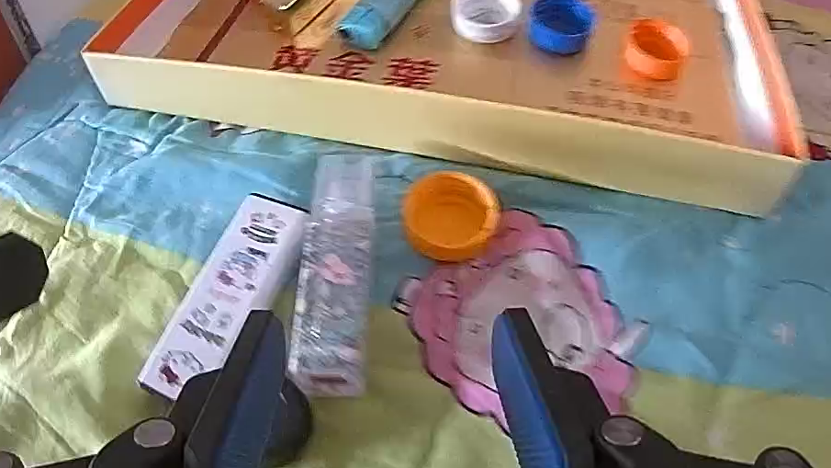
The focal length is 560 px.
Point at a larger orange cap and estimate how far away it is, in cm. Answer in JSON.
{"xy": [452, 215], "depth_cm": 18.9}
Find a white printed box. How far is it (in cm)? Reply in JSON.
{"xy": [225, 285], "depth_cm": 17.3}
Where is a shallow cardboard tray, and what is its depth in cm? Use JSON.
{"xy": [398, 116], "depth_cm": 20.0}
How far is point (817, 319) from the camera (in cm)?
15.5
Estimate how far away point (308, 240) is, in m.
0.17
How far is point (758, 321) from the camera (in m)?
0.16
